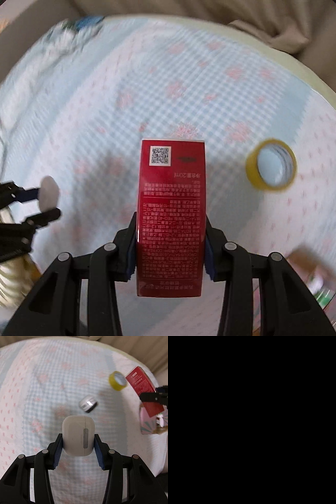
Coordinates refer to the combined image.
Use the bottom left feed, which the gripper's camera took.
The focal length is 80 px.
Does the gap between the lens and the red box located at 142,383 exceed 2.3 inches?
Yes.

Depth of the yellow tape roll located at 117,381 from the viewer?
35 centimetres.

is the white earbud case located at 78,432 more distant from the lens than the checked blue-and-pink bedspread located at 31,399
No.

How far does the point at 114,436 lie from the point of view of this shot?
35 centimetres.

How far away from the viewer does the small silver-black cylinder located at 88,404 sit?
31 centimetres.

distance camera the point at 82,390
35 centimetres.

